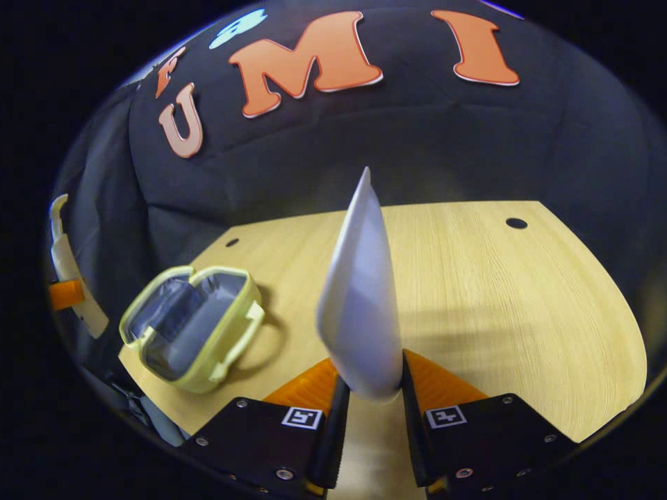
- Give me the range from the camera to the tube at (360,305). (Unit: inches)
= 3.2
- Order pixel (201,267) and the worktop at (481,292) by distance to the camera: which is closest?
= worktop at (481,292)
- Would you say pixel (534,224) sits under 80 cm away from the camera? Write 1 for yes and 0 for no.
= 1
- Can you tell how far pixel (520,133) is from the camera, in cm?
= 30.8
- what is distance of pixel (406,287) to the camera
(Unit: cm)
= 34.6
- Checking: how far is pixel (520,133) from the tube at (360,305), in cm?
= 57.3
